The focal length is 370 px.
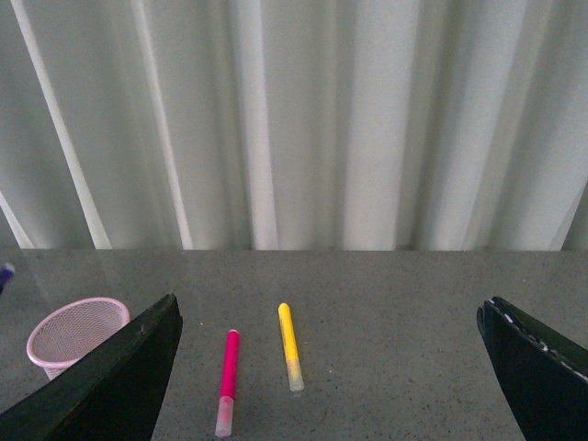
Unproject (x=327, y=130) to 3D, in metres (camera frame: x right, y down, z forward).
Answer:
(0.052, -0.149, 0.578)

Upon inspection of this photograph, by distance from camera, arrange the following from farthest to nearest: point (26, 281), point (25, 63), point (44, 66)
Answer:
point (26, 281), point (25, 63), point (44, 66)

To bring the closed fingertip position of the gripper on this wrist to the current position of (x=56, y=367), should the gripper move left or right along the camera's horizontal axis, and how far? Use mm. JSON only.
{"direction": "left", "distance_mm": 217}

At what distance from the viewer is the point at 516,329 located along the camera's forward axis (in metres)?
0.083

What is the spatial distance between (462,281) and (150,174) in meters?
0.552

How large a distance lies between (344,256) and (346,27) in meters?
0.351

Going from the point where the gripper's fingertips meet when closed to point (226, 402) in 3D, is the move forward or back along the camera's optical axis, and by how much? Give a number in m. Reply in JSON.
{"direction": "forward", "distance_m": 0.280}

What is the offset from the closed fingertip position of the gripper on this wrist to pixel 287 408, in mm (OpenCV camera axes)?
(-16, 173, 287)

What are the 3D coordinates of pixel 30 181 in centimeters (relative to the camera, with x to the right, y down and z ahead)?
(-45.0, -7.4, 61.8)

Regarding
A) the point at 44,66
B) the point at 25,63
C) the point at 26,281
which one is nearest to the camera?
the point at 44,66

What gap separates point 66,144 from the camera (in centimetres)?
54.8

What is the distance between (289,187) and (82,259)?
1.260ft

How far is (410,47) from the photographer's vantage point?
47.0 centimetres

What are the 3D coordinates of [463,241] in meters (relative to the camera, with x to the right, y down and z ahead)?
(0.294, 0.028, 0.634)

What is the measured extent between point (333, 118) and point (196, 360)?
398 mm

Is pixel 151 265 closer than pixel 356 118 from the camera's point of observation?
No

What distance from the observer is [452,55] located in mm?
514

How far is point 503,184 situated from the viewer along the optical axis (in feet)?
2.047

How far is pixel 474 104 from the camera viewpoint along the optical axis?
1.690 ft

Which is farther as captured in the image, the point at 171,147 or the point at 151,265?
the point at 151,265

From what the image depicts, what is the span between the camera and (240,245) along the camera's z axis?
70.3cm

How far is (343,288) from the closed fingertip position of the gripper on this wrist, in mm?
466

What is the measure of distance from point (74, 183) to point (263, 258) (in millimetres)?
329

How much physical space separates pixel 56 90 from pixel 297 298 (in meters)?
0.448

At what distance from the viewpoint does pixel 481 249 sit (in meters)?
0.677

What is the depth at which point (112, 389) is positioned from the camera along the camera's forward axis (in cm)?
6.9

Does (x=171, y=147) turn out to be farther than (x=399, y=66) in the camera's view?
Yes
